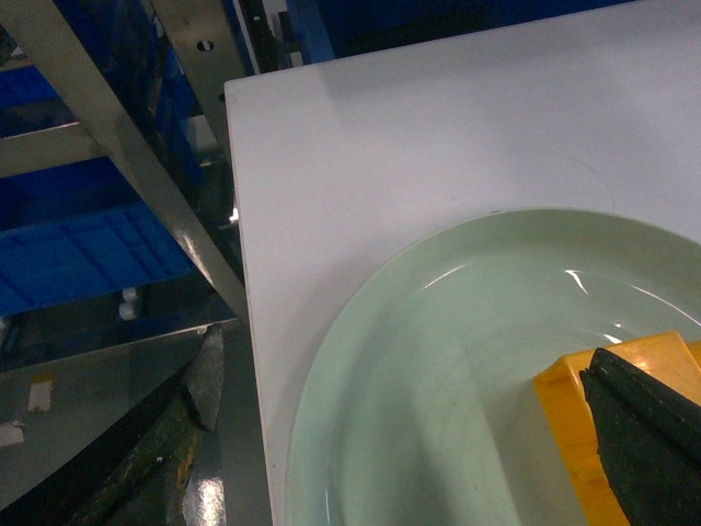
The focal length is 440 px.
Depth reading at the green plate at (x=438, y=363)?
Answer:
16.0 centimeters
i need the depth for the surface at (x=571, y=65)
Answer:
23.3 centimeters
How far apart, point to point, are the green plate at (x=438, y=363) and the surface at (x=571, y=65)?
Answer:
18.2 centimeters
